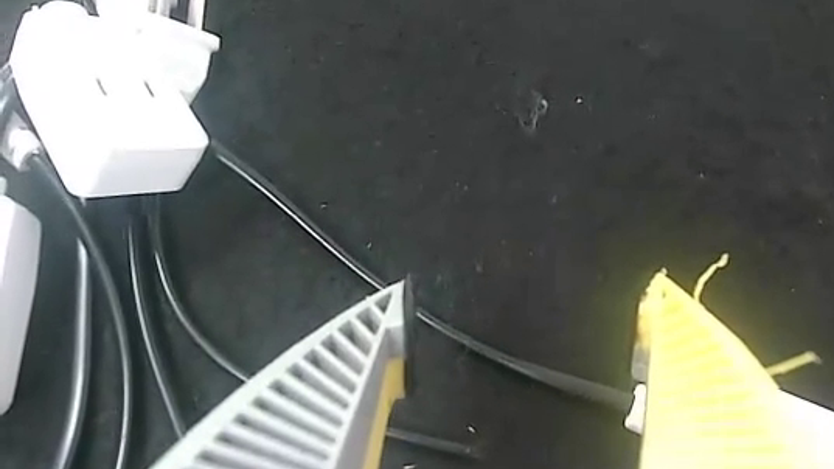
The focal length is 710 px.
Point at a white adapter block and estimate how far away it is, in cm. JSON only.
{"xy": [118, 131], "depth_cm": 16.9}
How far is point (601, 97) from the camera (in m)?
0.23
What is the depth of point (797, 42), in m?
0.26
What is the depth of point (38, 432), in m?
0.17
